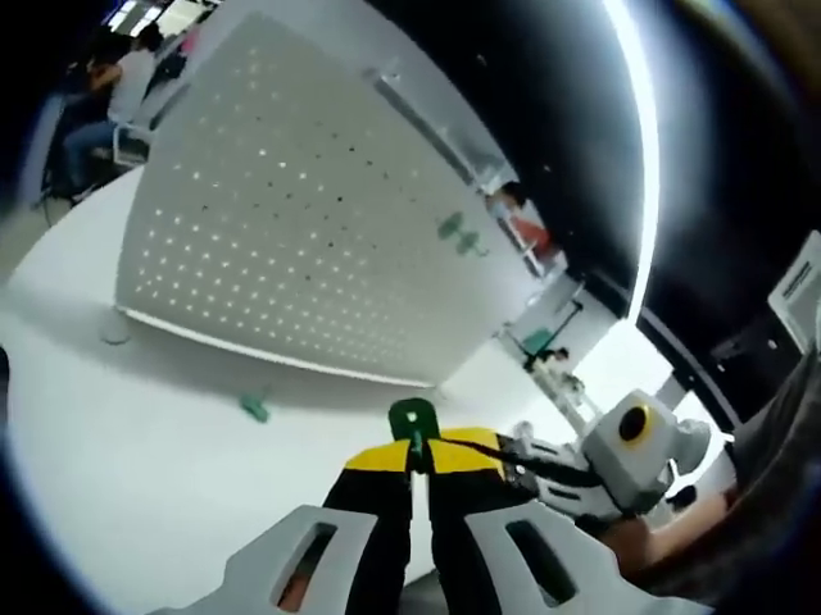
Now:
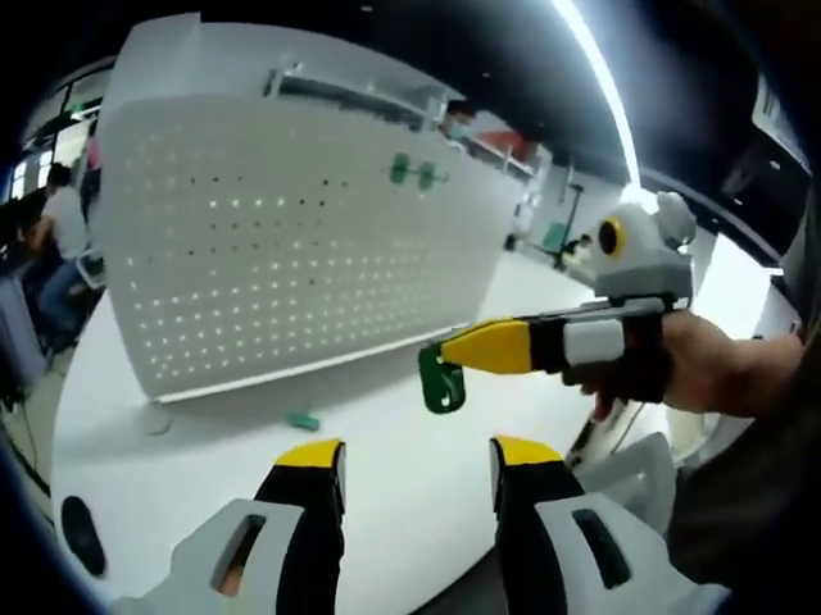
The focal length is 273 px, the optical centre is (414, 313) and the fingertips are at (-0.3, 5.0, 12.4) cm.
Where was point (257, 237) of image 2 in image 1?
[282, 208]
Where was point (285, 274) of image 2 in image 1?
[287, 257]
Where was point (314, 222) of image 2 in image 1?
[340, 224]
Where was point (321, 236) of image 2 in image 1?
[339, 240]
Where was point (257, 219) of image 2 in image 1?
[291, 191]
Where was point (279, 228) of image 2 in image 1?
[305, 211]
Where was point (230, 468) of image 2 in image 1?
[171, 418]
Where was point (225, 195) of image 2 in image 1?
[277, 151]
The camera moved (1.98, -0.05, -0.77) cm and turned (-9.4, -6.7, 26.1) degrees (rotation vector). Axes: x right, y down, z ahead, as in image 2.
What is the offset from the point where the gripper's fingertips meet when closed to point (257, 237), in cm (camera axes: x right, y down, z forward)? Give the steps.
Same point in image 1: (282, 208)
Lens distortion: too large to triangulate
Estimated depth ≈ 25.9 cm
Right of the camera ≈ -17.5 cm
Down from the camera ≈ -8.4 cm
Offset = (right, down, depth) − fingertips = (-17.5, -8.4, 25.9) − (-0.3, 5.0, 12.4) = (-17.2, -13.4, 13.5) cm
Between the fingers? no
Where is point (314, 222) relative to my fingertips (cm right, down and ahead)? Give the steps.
Same point in image 1: (340, 224)
Lens distortion: too large to triangulate
Estimated depth ≈ 29.9 cm
Right of the camera ≈ -11.9 cm
Down from the camera ≈ -10.9 cm
Offset = (right, down, depth) − fingertips = (-11.9, -10.9, 29.9) − (-0.3, 5.0, 12.4) = (-11.6, -15.9, 17.5) cm
Between the fingers? no
